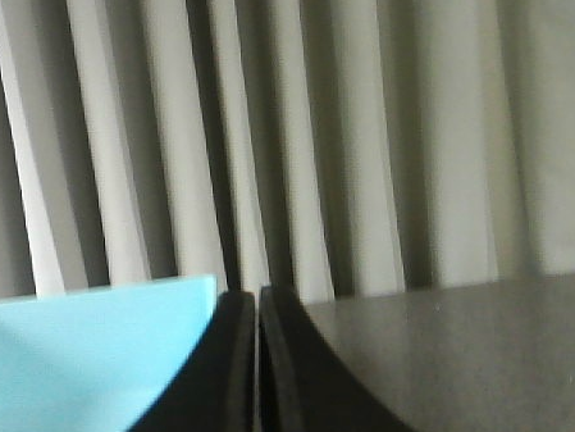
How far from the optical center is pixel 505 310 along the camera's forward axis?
72.2 cm

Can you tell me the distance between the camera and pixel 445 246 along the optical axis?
820 millimetres

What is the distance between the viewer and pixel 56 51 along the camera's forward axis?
0.769 m

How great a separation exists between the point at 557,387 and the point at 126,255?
0.519 meters

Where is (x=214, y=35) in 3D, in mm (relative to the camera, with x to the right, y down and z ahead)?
(-89, -221, 755)

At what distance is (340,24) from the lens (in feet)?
2.482

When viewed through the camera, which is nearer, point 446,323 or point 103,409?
point 103,409

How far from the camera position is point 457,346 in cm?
64.4

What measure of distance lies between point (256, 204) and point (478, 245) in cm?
28.8

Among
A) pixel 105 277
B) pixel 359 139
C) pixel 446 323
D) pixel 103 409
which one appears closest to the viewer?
pixel 103 409

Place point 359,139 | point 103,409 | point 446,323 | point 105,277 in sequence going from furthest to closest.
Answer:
point 105,277
point 359,139
point 446,323
point 103,409

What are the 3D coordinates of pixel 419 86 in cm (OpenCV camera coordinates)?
(16.5, -16.2, 78.3)

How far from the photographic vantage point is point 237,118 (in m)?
0.779

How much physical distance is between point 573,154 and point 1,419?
711 millimetres

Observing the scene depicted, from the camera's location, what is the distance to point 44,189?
77.5 centimetres

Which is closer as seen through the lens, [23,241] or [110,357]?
[110,357]

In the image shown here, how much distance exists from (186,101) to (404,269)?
36.1cm

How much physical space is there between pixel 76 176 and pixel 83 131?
59 mm

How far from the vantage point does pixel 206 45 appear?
0.774 metres

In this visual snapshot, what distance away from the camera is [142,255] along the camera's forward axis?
2.677ft

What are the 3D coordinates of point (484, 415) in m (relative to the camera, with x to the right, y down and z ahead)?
(0.155, 0.156, 0.515)

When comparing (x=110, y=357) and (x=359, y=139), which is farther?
(x=359, y=139)

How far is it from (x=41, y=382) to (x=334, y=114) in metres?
0.453
